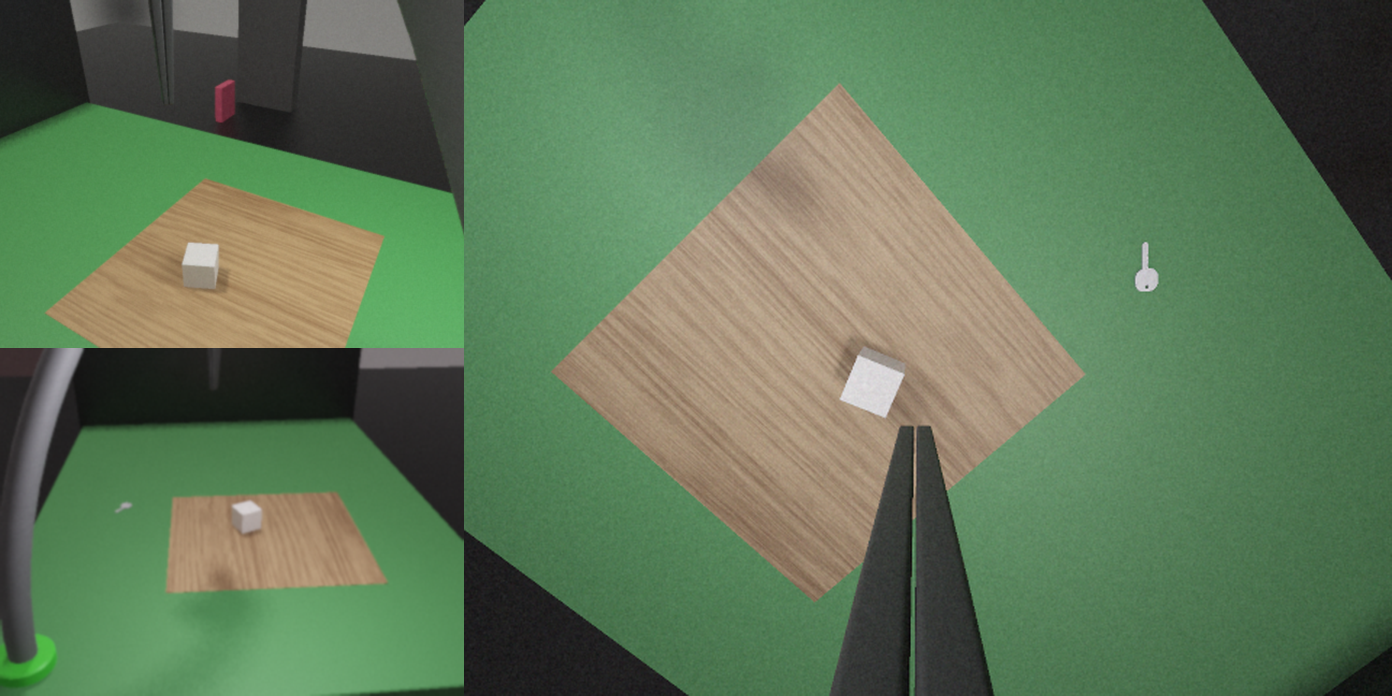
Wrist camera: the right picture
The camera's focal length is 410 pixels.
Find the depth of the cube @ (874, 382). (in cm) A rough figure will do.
38cm

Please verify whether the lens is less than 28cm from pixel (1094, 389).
No

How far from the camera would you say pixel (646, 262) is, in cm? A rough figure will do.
40cm

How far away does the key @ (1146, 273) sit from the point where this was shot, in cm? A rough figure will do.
41cm

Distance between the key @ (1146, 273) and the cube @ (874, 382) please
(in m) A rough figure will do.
0.29m

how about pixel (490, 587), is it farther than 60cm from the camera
Yes

